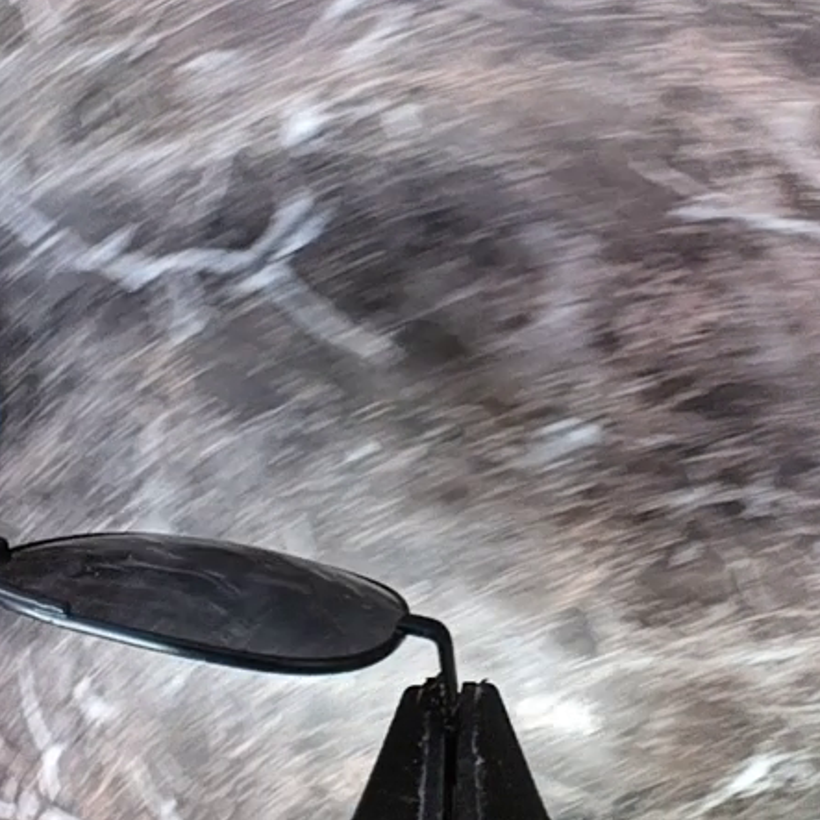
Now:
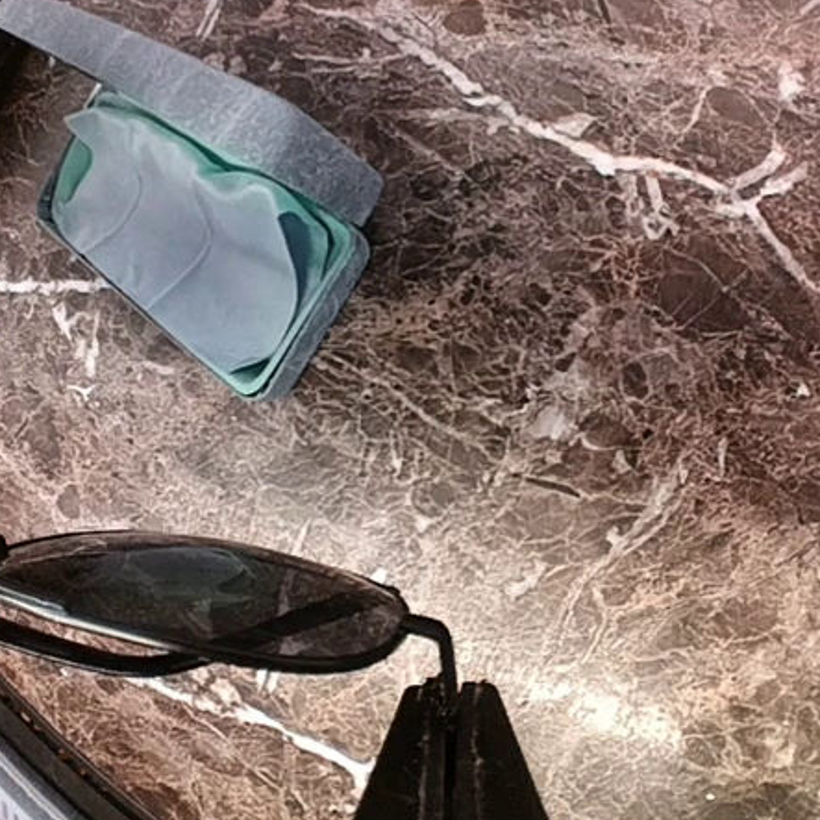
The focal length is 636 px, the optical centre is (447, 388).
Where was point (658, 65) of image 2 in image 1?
[172, 157]
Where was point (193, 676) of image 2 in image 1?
[1, 796]
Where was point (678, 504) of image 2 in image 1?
hidden
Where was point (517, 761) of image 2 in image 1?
on the gripper
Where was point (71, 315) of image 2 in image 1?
out of view
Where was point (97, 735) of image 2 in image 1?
out of view
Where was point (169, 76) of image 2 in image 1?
out of view
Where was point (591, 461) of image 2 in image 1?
hidden
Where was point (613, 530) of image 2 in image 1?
hidden
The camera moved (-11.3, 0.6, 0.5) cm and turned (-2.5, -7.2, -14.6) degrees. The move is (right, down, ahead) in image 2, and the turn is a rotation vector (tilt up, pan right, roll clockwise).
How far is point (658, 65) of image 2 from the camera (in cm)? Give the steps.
In image 1: (172, 157)
Lens distortion: too large to triangulate
Depth ≈ 18.3 cm
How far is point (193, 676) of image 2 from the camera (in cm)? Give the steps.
In image 1: (1, 796)
Lens distortion: too large to triangulate
Depth ≈ 22.6 cm
